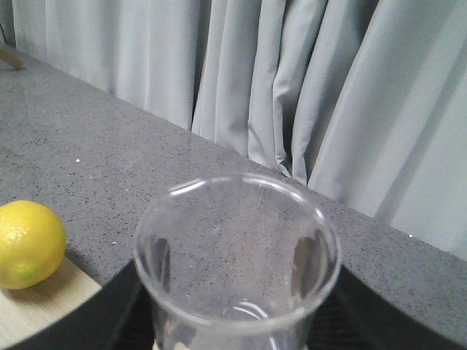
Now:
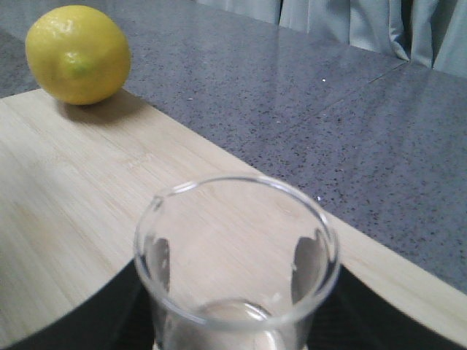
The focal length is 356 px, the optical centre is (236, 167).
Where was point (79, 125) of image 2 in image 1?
[22, 306]
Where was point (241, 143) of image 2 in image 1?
hidden
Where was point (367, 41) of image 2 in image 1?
[260, 157]
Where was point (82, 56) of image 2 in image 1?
[28, 264]
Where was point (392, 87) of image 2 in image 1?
hidden
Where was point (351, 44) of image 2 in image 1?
[249, 158]
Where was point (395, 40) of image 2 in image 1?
[281, 163]
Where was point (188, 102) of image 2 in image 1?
[113, 247]
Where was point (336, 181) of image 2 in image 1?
hidden
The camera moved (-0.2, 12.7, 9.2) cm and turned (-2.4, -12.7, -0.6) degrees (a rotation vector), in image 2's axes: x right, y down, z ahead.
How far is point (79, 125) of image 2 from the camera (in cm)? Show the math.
In image 1: (22, 306)
Lens distortion: small
With the camera's turn undone = (22, 306) rotated by (2.4, 12.7, 0.6) degrees = (119, 275)
Shift in y = 275 − 125 = 150 px
Pixels from centre = 275 − 167 = 108 px
Depth = (focal length × move down − pixels from centre × move ahead) / shift = (356 × 12.7 − 108 × 9.2) / 150 = (4521.2 − 993.6) / 150 = 3527.6 / 150 = 23.5 cm
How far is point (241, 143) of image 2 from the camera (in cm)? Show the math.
In image 1: hidden, so can't triangulate
Depth ≈ 26.9 cm
